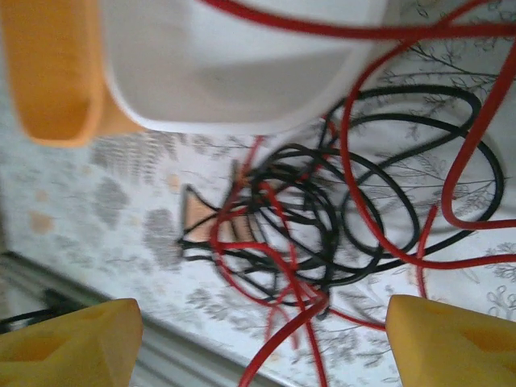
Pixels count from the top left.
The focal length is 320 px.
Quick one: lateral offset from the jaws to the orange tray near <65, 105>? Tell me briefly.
0.187 metres to the left, approximately.
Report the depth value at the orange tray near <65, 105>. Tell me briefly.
Somewhere near 0.300 metres.
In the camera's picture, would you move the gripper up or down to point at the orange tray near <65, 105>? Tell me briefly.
Up in the wrist-cam view.
